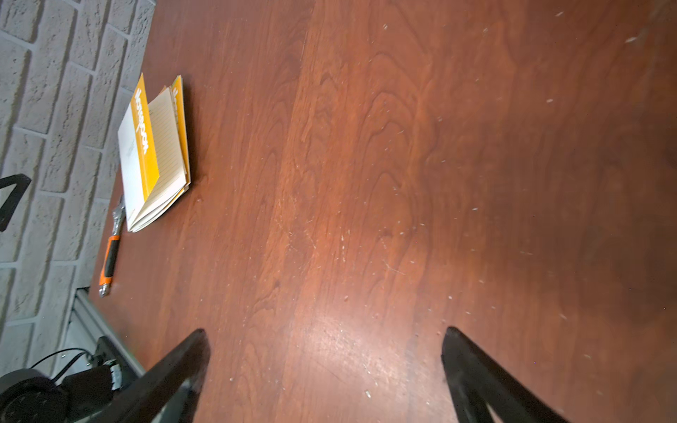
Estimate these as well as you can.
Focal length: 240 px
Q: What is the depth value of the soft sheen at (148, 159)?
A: 36.3 cm
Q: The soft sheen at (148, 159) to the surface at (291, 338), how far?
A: 33.0 cm
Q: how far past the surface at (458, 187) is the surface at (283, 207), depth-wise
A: 8.8 cm
